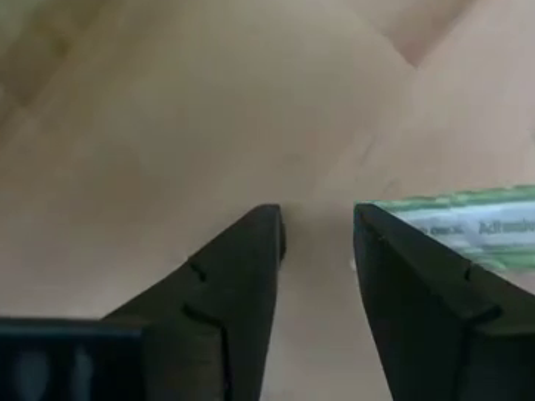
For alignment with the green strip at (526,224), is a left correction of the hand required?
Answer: No.
